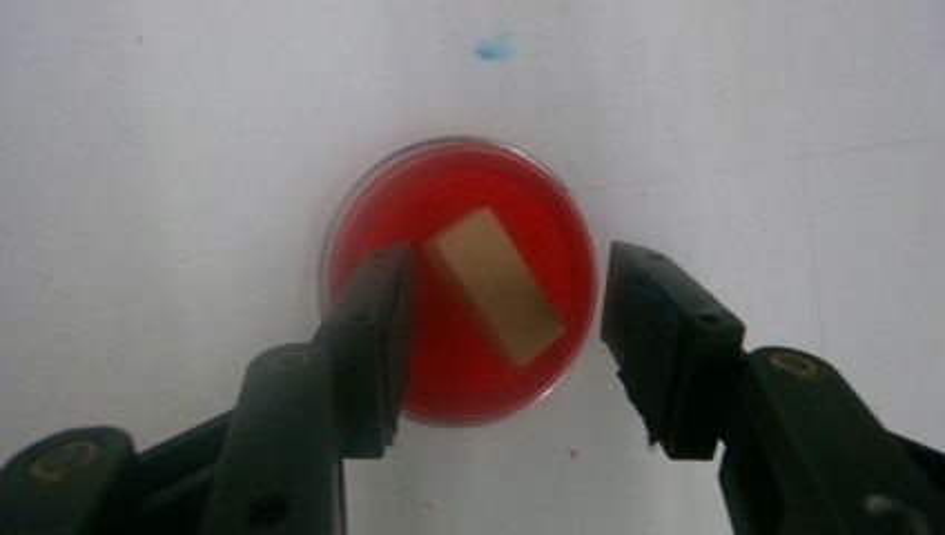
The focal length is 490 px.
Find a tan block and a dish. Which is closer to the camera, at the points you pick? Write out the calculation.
Tan block: at (498, 281), depth ~ 11.1 cm
Dish: at (429, 366), depth ~ 13.3 cm
Depths: 11.1 < 13.3
Closer: tan block
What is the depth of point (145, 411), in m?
0.126
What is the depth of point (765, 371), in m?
0.066
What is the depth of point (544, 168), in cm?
14.0
